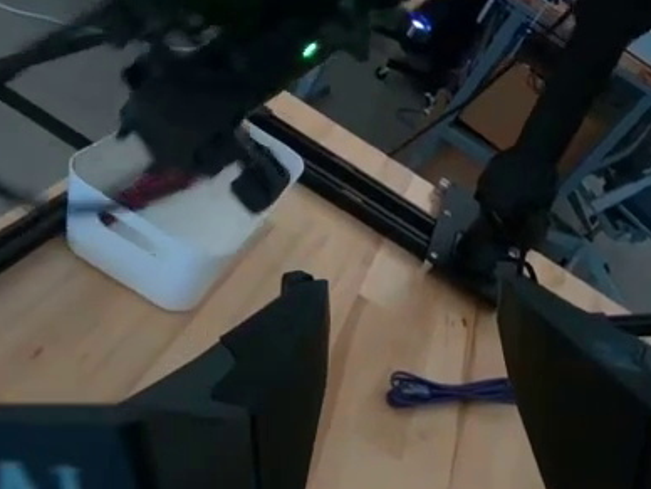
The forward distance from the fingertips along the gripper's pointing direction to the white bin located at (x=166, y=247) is 11 in.
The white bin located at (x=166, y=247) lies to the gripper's left.
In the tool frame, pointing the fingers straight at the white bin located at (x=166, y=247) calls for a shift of 6 in left and 4 in down.
